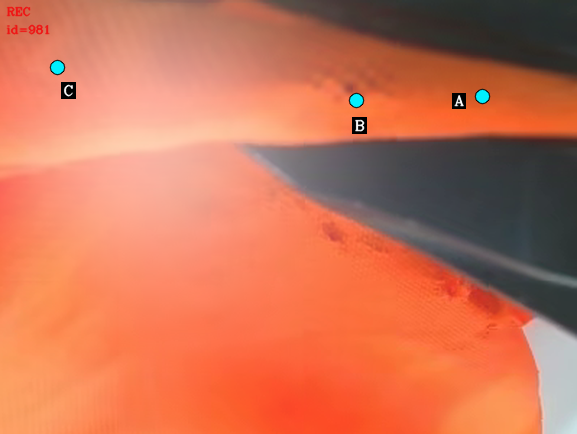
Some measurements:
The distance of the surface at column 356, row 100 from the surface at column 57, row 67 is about 3.1 cm.
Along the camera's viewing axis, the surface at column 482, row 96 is 5.4 cm out.
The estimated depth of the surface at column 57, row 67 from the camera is 6.0 cm.
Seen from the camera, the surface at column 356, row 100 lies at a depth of 5.6 cm.
